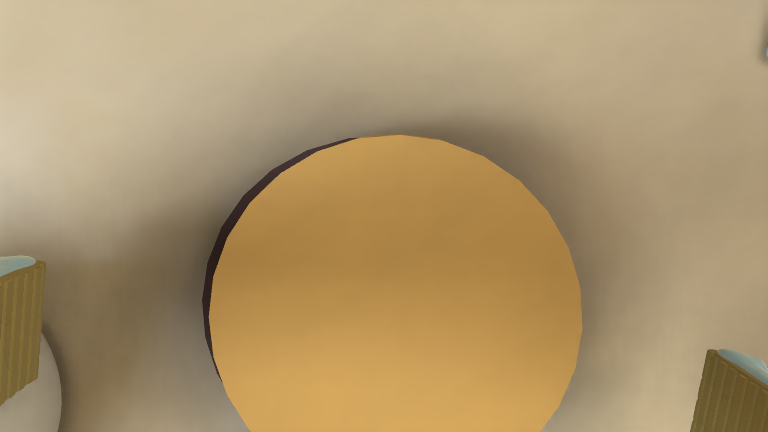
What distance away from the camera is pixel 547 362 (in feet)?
0.644

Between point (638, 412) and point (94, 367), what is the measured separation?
0.572 feet

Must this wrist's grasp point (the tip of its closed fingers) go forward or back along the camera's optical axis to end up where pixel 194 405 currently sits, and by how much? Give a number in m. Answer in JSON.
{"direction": "forward", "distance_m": 0.039}

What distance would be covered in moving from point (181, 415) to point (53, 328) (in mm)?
49

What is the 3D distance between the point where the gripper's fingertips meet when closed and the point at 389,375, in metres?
0.006

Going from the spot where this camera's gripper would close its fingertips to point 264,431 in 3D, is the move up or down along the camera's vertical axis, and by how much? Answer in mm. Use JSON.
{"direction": "down", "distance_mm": 20}

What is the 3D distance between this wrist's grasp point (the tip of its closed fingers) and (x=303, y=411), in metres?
0.024

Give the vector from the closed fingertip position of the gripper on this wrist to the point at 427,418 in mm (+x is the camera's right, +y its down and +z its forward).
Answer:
(15, 16, 2)

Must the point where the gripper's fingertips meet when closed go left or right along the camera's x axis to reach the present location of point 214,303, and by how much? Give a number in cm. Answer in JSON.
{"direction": "left", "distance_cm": 4.3}

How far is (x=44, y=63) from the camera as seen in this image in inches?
8.73

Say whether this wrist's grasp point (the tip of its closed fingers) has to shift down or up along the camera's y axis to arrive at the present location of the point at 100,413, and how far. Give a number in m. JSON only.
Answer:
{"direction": "down", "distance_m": 0.025}

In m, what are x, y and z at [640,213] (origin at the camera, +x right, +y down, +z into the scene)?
(0.079, -0.001, 0.225)

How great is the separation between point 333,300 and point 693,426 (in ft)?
0.337

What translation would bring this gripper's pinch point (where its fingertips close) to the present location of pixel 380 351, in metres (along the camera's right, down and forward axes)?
(0.002, -0.003, 0.000)

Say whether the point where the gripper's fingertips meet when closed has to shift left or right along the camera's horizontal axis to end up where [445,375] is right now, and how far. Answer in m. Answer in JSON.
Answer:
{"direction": "right", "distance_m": 0.019}

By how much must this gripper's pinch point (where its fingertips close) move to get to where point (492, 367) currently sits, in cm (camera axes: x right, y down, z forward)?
(3.2, 0.2, 0.0)

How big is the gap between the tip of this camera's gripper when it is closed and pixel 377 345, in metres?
0.004

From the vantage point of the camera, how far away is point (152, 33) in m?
0.220

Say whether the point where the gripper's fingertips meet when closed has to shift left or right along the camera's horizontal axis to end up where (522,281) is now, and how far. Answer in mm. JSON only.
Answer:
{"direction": "right", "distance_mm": 39}

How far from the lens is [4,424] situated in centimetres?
19.7
